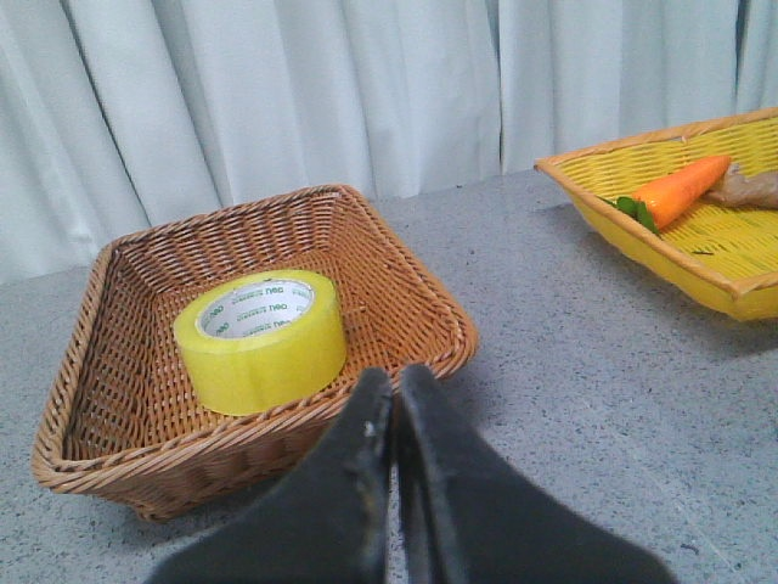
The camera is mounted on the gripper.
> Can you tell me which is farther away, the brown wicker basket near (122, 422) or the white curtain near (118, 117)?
the white curtain
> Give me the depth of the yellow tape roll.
367 mm
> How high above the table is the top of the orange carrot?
47 mm
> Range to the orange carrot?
527 mm
